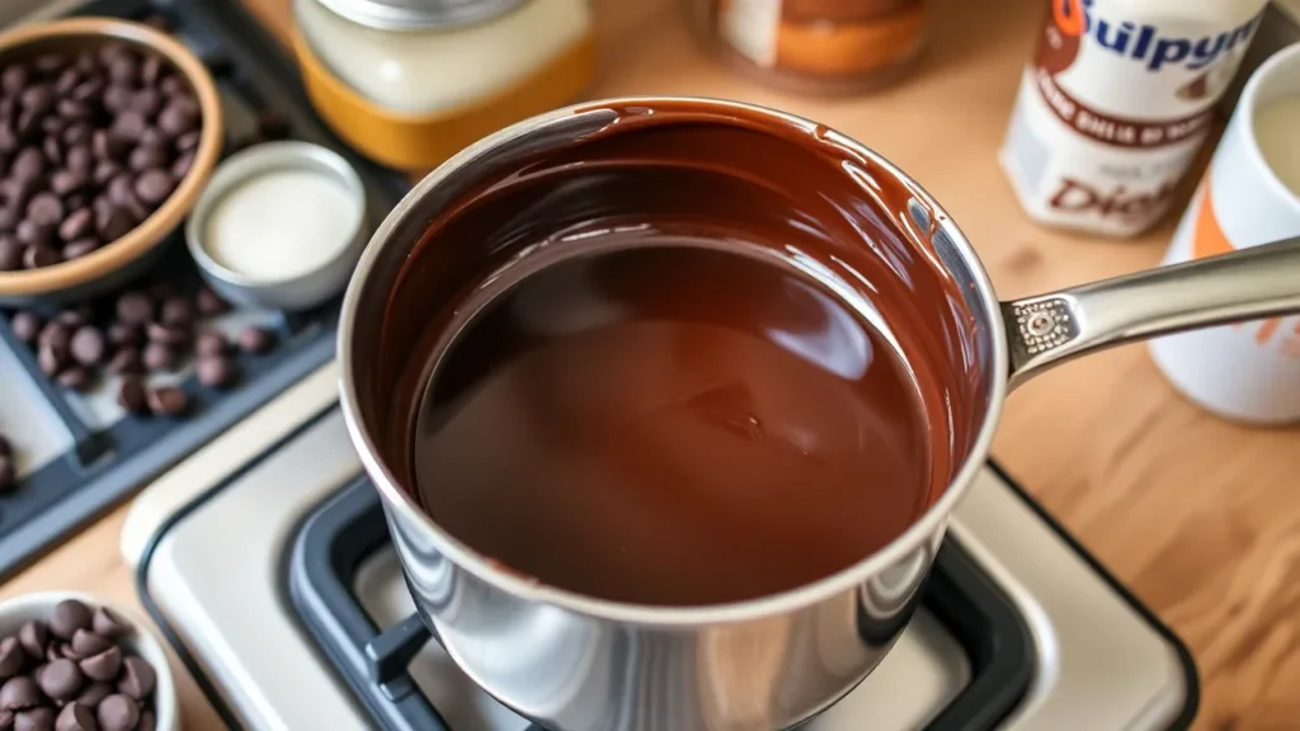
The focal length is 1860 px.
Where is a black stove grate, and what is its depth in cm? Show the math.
Location: (403, 638)
Opposite edges: (293, 603), (1032, 649)
Size in pixels = √((1032 - 293)² + (649 - 603)²) = 740 px
Physical size ≈ 20.0 cm
Distance from the camera = focal length × physical size / size in pixels = 1860 × 20.0 / 740 = 50.3 cm
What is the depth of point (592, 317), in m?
0.501
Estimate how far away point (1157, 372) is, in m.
0.580
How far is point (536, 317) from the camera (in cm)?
49.9
